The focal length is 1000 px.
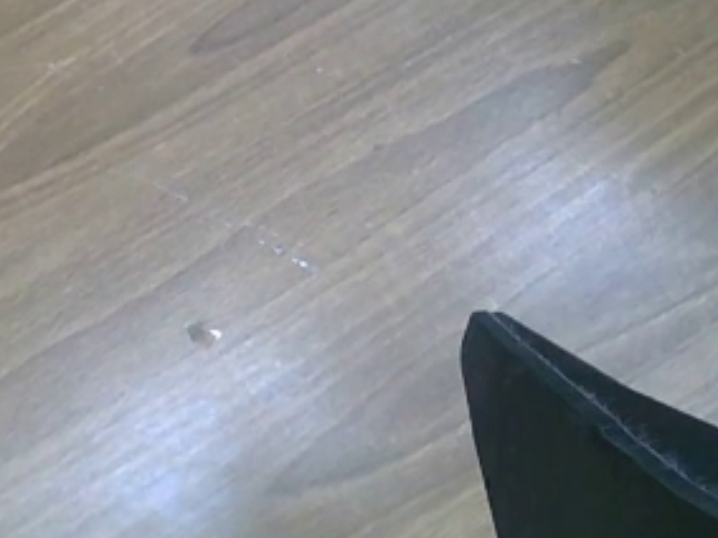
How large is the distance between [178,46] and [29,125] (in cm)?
6.2

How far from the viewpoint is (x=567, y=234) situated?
0.343m

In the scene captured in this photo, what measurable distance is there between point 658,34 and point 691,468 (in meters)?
0.289

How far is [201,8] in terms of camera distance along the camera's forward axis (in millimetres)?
359

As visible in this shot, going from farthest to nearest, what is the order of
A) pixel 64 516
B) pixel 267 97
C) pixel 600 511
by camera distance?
pixel 267 97
pixel 64 516
pixel 600 511

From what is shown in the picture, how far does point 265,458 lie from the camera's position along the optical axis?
0.331 meters

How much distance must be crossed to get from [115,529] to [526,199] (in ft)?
0.579

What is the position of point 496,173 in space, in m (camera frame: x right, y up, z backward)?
(0.046, 0.033, -0.347)

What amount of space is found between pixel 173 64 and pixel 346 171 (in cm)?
7.5

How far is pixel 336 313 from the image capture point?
1.112ft

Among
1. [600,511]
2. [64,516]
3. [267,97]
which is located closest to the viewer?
[600,511]

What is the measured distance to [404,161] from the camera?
13.71 inches

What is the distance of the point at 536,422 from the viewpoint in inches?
4.90

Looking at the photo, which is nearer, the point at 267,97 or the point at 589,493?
the point at 589,493

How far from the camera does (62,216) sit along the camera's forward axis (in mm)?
346

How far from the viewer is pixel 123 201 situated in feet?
1.138

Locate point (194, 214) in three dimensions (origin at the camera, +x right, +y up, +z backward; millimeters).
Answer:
(-58, 19, -346)

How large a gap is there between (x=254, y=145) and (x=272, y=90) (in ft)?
0.071

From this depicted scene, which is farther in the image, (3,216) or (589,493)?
(3,216)

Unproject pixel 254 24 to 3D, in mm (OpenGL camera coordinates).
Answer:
(-38, 90, -358)

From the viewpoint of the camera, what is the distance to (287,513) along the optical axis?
1.076ft

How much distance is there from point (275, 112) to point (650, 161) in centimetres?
12.8

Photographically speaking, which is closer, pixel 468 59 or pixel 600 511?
pixel 600 511
